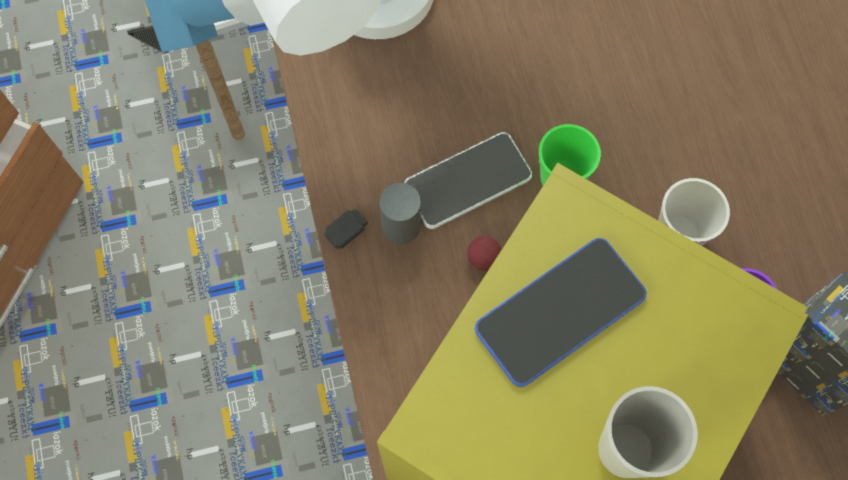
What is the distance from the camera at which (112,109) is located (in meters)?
2.297

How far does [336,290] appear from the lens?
47.47 inches

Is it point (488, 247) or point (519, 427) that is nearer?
point (519, 427)

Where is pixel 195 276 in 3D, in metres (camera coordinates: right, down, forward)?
(-0.468, 0.075, 2.178)

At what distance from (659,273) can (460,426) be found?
217mm

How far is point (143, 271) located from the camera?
2.181 meters

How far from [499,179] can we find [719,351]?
41.5cm

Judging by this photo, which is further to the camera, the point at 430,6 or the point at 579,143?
the point at 430,6

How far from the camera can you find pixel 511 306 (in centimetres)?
89.8

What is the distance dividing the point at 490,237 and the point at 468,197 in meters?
0.065

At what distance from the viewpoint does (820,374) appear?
43.12 inches

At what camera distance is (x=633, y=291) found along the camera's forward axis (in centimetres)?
90.3

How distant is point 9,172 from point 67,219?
31.0 centimetres

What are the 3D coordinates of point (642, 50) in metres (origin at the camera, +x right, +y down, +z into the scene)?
(0.268, -0.232, 1.305)

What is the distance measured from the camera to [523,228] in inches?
36.57

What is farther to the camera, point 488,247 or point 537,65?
point 537,65

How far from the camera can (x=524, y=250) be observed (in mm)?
922
